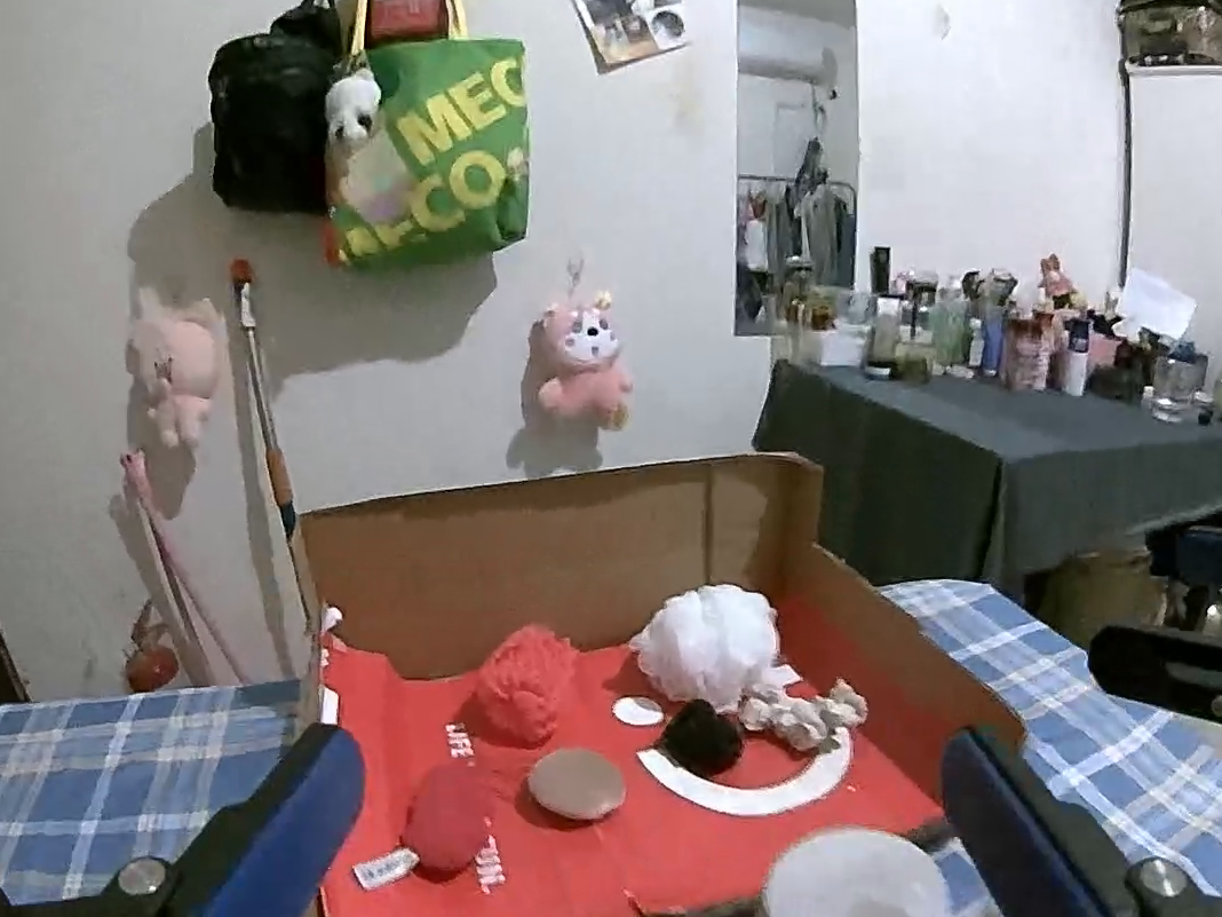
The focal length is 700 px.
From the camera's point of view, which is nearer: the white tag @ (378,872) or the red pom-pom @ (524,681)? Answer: The white tag.
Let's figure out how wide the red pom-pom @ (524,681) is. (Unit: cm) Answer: 5.6 cm.
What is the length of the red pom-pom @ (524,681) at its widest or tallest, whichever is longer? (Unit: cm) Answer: 7.9 cm.
